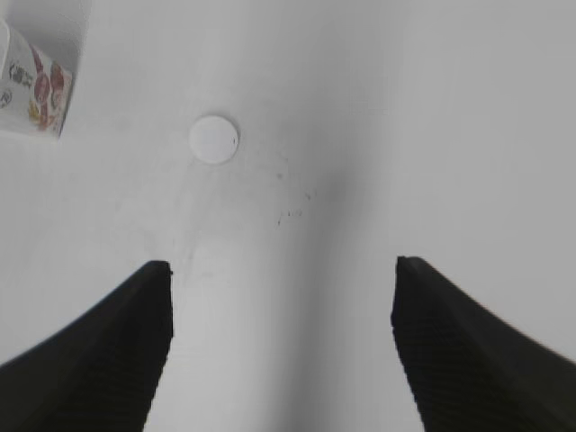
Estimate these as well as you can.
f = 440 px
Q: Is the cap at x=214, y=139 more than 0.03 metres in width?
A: Yes
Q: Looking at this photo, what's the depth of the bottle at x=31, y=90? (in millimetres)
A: 280 millimetres
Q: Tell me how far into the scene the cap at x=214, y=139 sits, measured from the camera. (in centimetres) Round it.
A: 35 centimetres
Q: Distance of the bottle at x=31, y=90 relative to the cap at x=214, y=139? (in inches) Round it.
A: 5 inches
